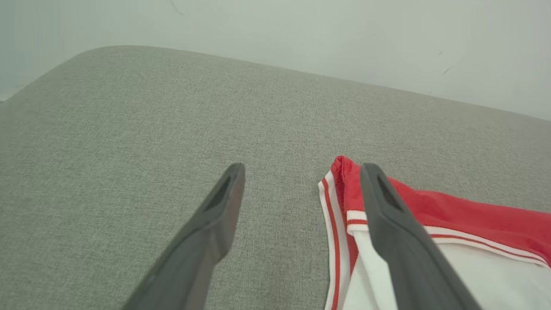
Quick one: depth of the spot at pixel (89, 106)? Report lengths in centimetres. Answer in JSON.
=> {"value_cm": 30.2}
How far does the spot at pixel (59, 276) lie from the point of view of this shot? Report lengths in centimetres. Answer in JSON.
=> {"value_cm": 18.1}
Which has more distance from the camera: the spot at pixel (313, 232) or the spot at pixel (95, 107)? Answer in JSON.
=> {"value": "spot at pixel (95, 107)"}
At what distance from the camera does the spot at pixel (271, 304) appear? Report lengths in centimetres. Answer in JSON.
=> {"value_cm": 18.1}
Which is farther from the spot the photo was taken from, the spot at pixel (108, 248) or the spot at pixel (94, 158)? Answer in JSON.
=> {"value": "spot at pixel (94, 158)"}
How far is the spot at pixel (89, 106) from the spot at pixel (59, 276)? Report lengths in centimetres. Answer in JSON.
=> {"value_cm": 18.2}
